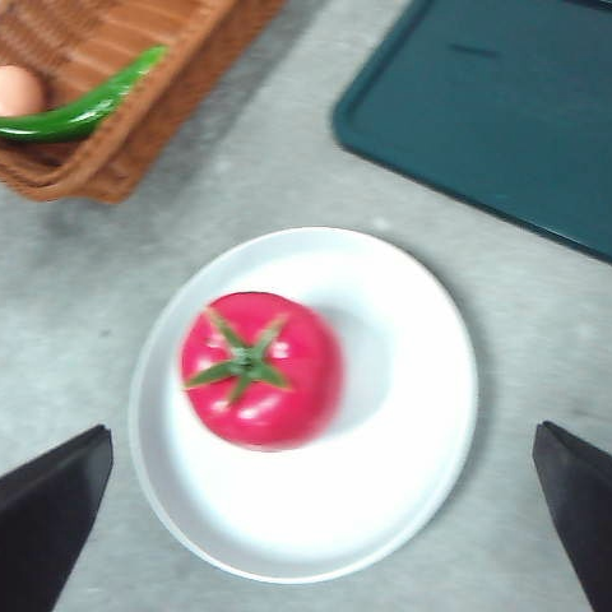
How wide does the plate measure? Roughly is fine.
About 19 centimetres
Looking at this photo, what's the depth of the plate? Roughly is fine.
About 29 centimetres
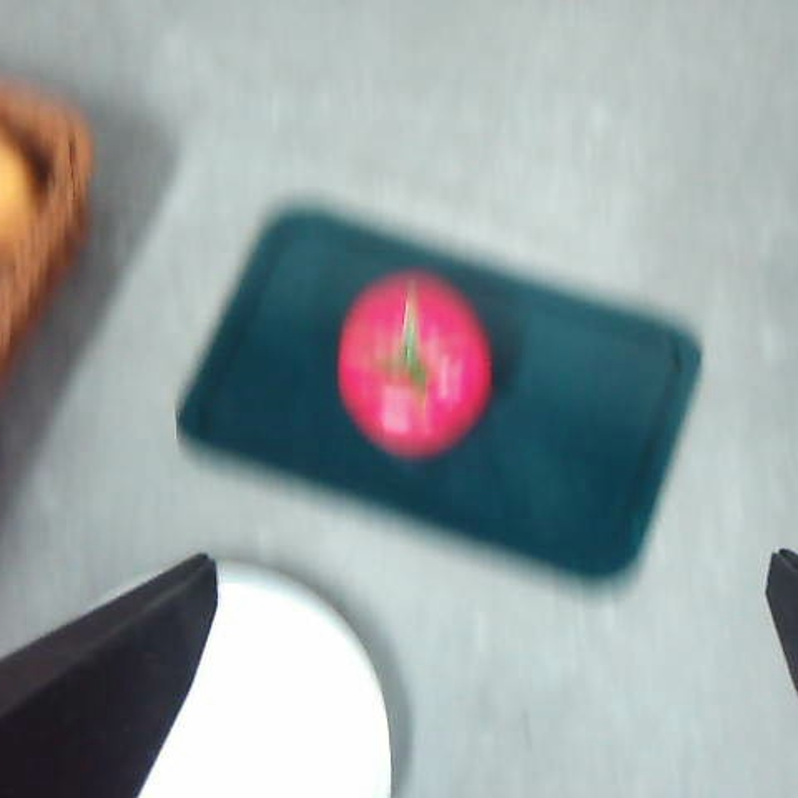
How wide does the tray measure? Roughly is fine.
About 15 centimetres
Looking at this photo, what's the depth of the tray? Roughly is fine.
About 41 centimetres
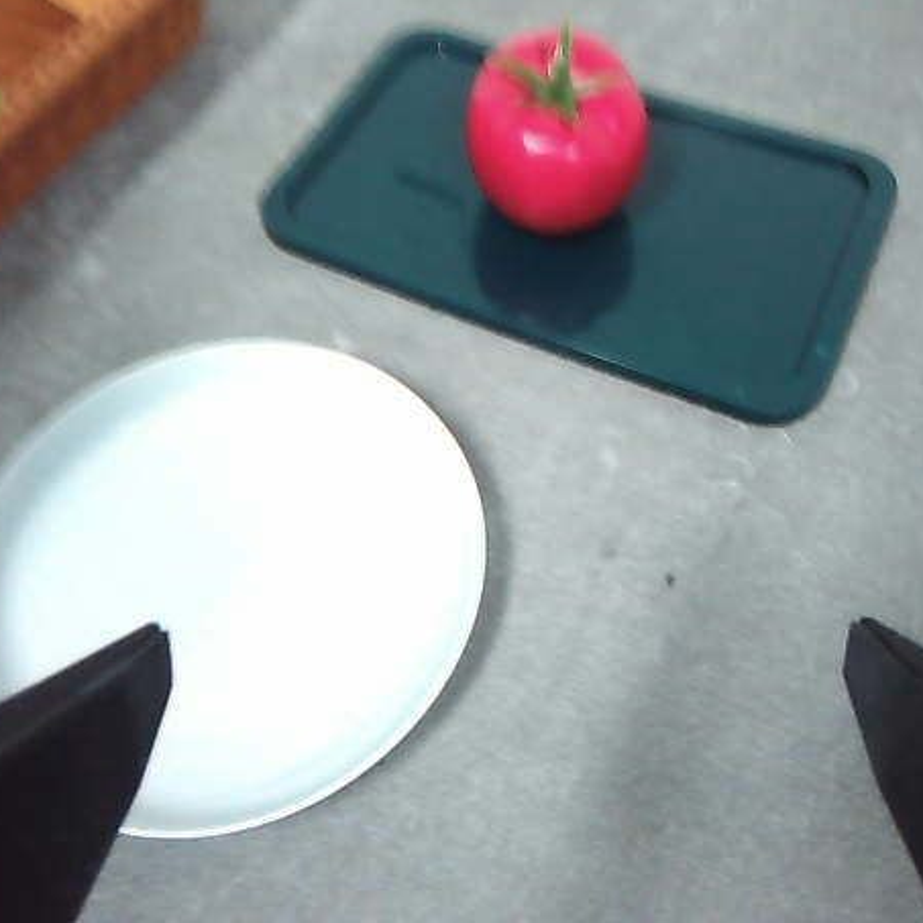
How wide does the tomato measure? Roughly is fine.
About 8 centimetres
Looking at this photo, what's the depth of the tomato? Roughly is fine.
About 37 centimetres
